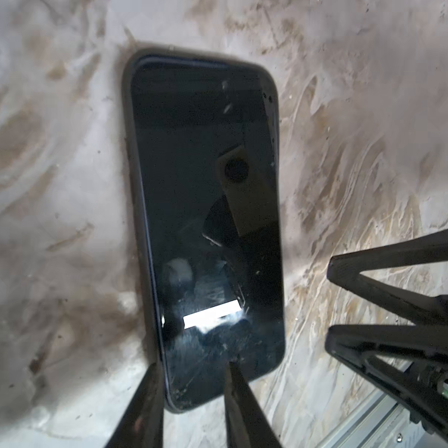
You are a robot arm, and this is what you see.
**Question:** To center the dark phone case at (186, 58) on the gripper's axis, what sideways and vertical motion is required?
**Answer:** Left: 0.1 in / up: 4.0 in.

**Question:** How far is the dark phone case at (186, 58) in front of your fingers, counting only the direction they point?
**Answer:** 2.7 in.

